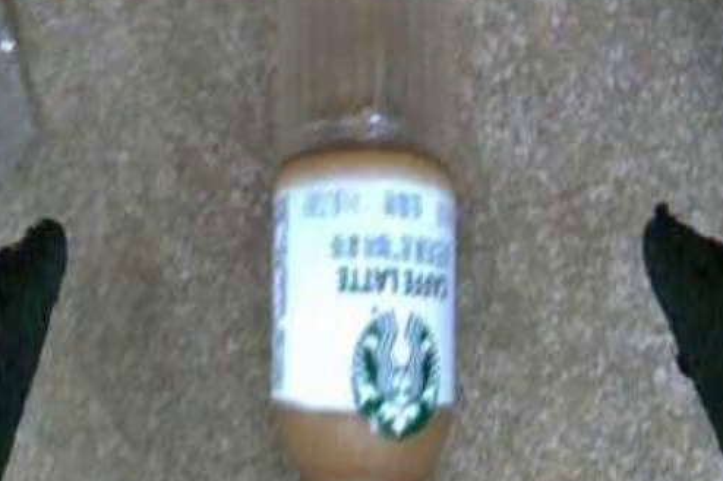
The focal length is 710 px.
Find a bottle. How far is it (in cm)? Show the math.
Position in the image: (366, 199)
Edge pixels: (274, 214), (455, 214)
Span in pixels = 455 - 274 = 181 px
Real span ≈ 5.0 cm
Depth = focal length × real span / span in pixels = 710 × 5.0 / 181 = 19.6 cm
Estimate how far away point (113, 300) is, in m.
0.235
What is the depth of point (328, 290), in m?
0.186
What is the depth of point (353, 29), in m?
0.205
